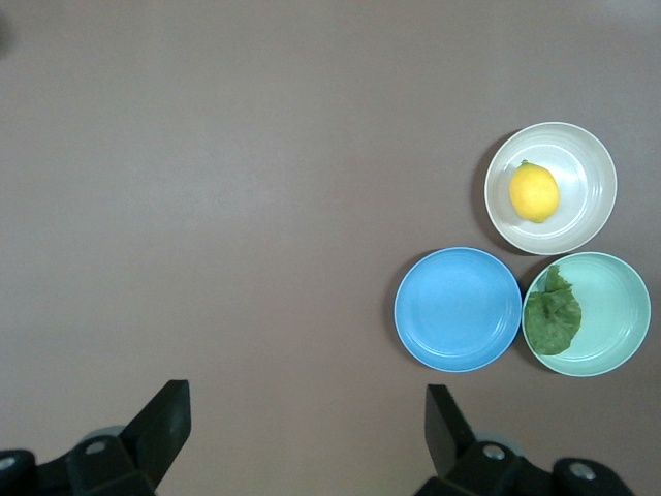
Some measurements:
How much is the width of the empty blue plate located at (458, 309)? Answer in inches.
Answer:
Around 7.8 in, I'd say.
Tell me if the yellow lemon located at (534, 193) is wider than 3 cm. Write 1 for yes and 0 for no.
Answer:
1
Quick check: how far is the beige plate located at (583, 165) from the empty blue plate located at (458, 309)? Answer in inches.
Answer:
Somewhere around 11.4 in.
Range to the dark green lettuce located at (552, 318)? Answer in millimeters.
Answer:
About 625 mm from the camera.
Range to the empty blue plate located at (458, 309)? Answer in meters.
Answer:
About 0.636 m.
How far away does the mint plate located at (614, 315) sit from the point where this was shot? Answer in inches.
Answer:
Around 24.8 in.
